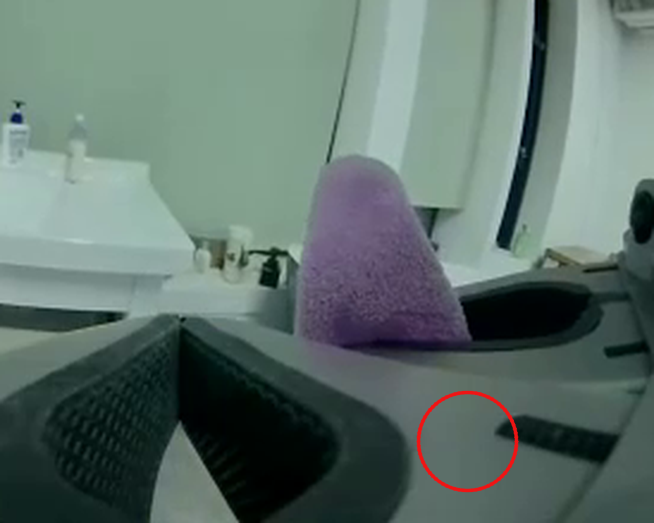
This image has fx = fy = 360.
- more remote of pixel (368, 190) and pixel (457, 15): Pixel (457, 15)
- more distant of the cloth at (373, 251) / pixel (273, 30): Pixel (273, 30)
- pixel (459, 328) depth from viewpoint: 15.7 cm
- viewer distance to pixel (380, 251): 16.7 cm
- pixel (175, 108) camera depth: 100.9 cm
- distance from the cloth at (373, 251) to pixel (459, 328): 4.6 cm
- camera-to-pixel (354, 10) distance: 127.1 cm
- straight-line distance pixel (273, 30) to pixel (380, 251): 123.2 cm
